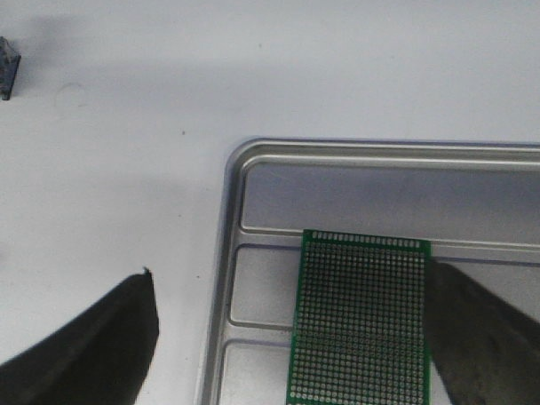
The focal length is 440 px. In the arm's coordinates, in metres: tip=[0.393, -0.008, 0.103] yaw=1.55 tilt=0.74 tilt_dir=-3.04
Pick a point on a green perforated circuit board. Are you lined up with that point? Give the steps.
Green perforated circuit board: pixel (360, 352)
Going straight down, the gripper lands at: (315, 324)
Offset right in the image: about 0.019 m
Offset up in the image: about -0.012 m
Image right, in the arm's axes = (cos(yaw), sin(yaw)) = (cos(1.55), sin(1.55)) = (0.021, 1.000)
Image up, in the arm's axes = (-sin(yaw), cos(yaw)) = (-1.000, 0.021)
Move = offset right * image right + offset up * image up = 0.019 * (0.021, 1.000) + (-0.012) * (-1.000, 0.021) = (0.012, 0.019) m
New position = tip + move = (0.393, -0.008) + (0.012, 0.019) = (0.405, 0.011) m
Length of the move = sqrt(0.012^2 + 0.019^2) = 0.022 m
Lined up (within 0.02 m)? 0.022 >= 0.02, so no
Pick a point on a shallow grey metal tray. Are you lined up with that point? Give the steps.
Shallow grey metal tray: pixel (488, 202)
Going straight down, the gripper lands at: (315, 324)
Offset right in the image: about 0.086 m
Offset up in the image: about 0.055 m
Image right, in the arm's axes = (cos(yaw), sin(yaw)) = (cos(1.55), sin(1.55)) = (0.021, 1.000)
Image up, in the arm's axes = (-sin(yaw), cos(yaw)) = (-1.000, 0.021)
Move = offset right * image right + offset up * image up = 0.086 * (0.021, 1.000) + 0.055 * (-1.000, 0.021) = (-0.053, 0.087) m
New position = tip + move = (0.393, -0.008) + (-0.053, 0.087) = (0.340, 0.079) m
Length of the move = sqrt((-0.053)^2 + 0.087^2) = 0.102 m
Lined up (within 0.02 m)? 0.102 >= 0.02, so no
